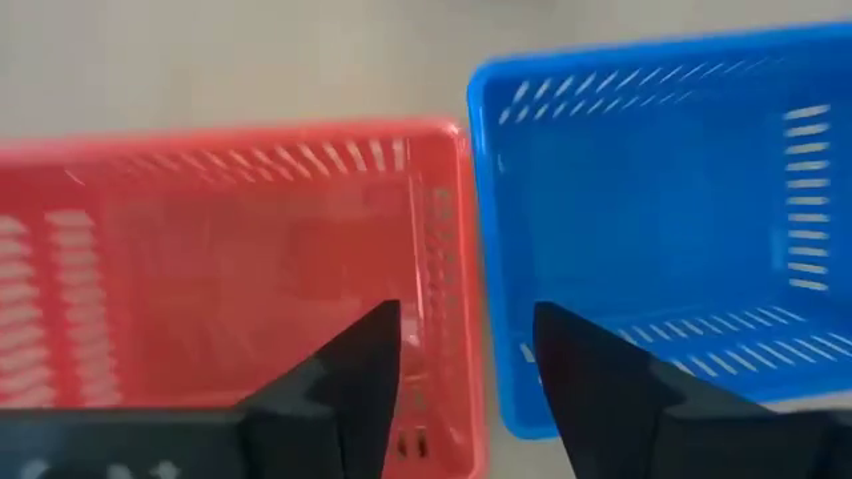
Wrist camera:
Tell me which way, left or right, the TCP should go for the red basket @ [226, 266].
Left
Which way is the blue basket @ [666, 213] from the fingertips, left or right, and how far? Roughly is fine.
9 cm right
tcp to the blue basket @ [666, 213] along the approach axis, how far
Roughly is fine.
Approximately 8 cm
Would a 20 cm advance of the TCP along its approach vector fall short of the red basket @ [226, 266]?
No
